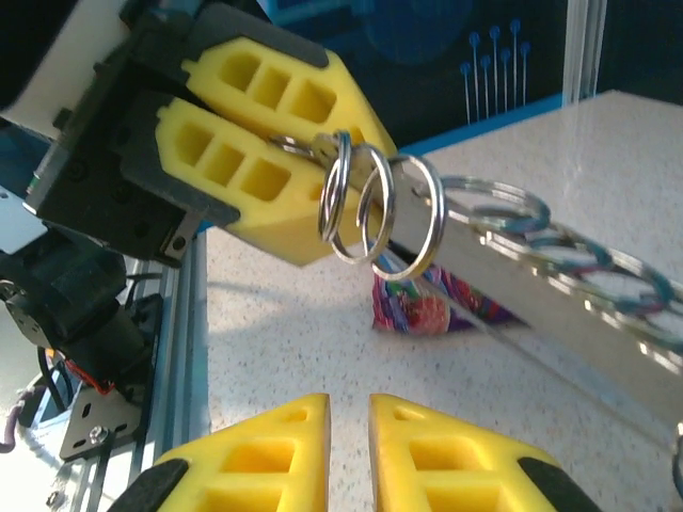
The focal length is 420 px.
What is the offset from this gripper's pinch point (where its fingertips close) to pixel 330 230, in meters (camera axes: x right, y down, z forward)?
(-0.004, -0.041, 0.003)

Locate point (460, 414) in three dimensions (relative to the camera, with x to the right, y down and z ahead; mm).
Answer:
(84, 110, 298)

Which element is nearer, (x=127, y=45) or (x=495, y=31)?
(x=127, y=45)

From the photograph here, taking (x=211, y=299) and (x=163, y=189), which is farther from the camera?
(x=211, y=299)

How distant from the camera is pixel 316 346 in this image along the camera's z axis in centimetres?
38.4

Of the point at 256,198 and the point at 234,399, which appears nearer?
the point at 256,198

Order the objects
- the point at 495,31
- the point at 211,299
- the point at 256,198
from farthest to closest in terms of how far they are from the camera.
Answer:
1. the point at 495,31
2. the point at 211,299
3. the point at 256,198

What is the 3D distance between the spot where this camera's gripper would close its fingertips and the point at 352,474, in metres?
0.219

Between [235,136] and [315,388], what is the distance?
0.903 feet

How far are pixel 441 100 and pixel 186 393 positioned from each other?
59.3 centimetres

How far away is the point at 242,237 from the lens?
0.109 metres

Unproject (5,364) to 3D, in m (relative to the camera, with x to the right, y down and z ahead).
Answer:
(-0.393, 0.121, 0.482)

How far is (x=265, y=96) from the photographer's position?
0.370ft

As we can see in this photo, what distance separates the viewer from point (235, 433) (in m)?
0.073

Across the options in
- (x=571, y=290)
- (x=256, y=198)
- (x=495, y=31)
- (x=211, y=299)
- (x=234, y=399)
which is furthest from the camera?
(x=495, y=31)

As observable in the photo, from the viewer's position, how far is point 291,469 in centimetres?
6.2

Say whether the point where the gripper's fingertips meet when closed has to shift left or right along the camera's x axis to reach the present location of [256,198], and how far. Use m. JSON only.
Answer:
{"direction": "left", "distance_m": 0.023}

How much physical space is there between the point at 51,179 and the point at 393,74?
627 millimetres

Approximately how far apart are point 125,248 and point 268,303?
1.035ft

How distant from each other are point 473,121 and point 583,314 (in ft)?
2.459

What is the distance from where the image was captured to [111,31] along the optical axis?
0.396ft

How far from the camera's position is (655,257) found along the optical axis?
37.4cm

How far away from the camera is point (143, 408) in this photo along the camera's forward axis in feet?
1.184

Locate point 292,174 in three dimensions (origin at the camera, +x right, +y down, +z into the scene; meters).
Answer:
(-0.013, -0.022, 0.106)

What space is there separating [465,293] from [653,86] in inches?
21.28

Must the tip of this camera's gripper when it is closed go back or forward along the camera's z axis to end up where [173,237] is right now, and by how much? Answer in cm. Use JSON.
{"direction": "forward", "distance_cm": 6.4}

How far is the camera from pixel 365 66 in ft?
2.100
